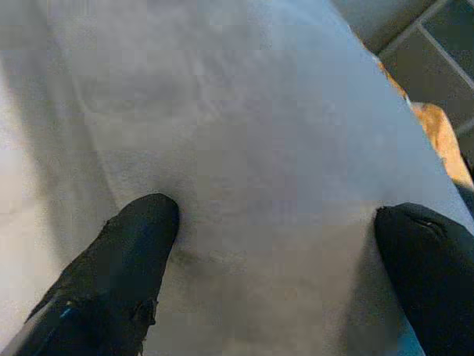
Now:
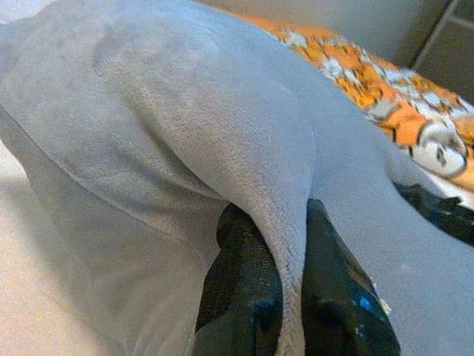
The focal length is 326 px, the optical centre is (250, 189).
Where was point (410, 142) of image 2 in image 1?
hidden
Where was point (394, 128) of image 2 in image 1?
hidden
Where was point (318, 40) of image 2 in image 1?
out of view
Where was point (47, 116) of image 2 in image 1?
out of view
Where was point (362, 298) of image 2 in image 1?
on the gripper
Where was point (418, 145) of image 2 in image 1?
hidden
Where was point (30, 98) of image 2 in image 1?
out of view
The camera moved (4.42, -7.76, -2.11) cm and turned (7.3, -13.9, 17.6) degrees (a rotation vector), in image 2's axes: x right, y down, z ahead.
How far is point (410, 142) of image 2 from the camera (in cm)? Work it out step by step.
Same point in image 1: hidden, so can't triangulate
Depth by eye ≈ 63.9 cm
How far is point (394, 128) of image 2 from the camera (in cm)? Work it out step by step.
Same point in image 1: hidden, so can't triangulate
Depth by eye ≈ 64.1 cm
